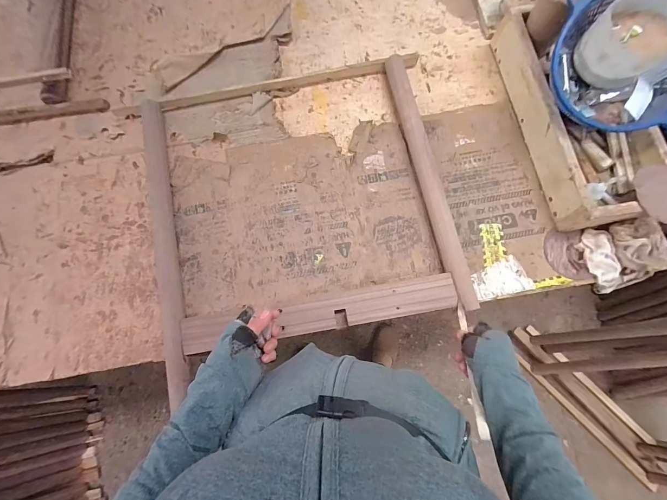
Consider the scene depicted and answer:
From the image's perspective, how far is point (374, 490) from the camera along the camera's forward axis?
0.208 metres

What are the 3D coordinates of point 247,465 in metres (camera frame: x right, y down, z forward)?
(-0.065, 0.162, 0.223)

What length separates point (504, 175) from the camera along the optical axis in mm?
664

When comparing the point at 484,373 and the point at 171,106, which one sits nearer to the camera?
the point at 484,373

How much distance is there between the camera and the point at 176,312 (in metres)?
0.570

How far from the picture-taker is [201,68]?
0.700 metres

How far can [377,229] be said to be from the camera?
631mm

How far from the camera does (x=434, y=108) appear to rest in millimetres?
695

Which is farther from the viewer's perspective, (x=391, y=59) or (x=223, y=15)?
(x=223, y=15)

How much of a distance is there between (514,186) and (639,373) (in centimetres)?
114.7

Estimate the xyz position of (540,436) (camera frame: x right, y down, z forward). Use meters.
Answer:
(0.246, 0.223, 0.364)

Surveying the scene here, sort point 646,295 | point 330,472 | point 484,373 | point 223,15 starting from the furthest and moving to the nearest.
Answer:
point 646,295
point 223,15
point 484,373
point 330,472

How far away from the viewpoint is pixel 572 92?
1.997 feet

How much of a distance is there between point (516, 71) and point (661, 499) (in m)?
1.685

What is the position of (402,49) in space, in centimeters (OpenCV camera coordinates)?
(16.5, -48.1, 73.9)

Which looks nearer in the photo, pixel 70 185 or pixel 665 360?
pixel 70 185

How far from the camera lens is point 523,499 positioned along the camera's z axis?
0.339 meters

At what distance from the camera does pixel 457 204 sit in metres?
0.648

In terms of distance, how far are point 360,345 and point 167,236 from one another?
38.85 inches

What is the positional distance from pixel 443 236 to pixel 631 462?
4.744 ft

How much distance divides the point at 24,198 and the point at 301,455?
2.579ft

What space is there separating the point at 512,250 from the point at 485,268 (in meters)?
0.072

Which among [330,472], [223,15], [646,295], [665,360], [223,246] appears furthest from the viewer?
[646,295]
